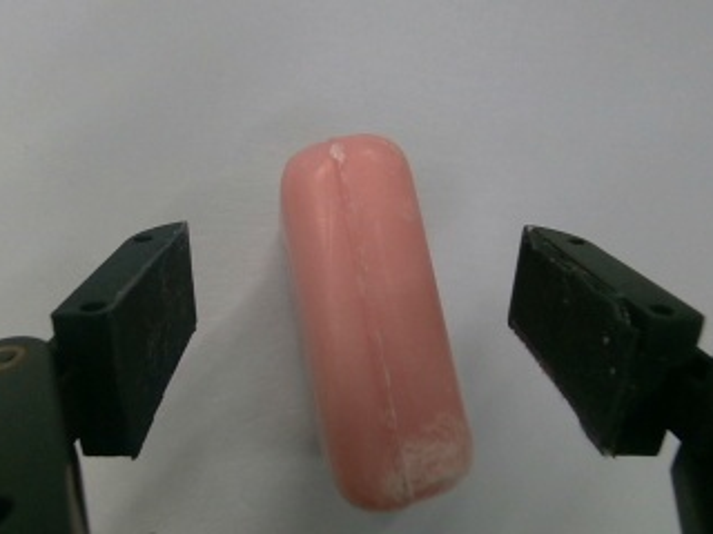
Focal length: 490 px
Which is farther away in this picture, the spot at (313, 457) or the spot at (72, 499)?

the spot at (313, 457)

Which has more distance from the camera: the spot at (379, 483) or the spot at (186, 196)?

the spot at (186, 196)

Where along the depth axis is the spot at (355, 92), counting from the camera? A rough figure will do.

166 mm

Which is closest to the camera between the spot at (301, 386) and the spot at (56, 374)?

the spot at (56, 374)

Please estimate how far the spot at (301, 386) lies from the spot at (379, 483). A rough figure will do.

57 mm

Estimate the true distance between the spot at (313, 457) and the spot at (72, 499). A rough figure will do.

101 mm

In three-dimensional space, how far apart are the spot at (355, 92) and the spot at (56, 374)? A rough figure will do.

131 mm

